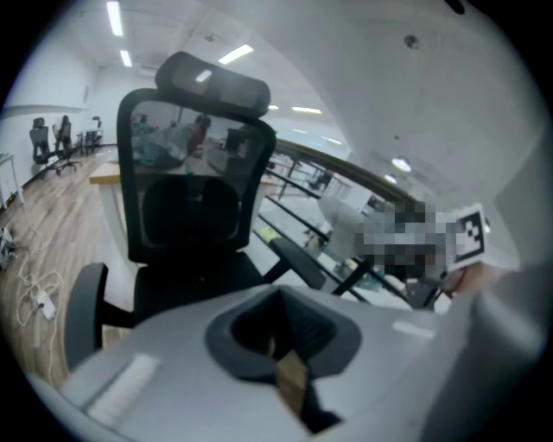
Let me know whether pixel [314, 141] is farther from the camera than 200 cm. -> Yes
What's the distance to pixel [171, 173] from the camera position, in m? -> Approximately 0.296 m
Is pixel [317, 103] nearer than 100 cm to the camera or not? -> No
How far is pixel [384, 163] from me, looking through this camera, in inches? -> Approximately 157.2 in
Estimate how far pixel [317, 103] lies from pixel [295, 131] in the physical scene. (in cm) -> Approximately 146.3 cm
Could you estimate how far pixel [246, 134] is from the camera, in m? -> Approximately 0.393 m
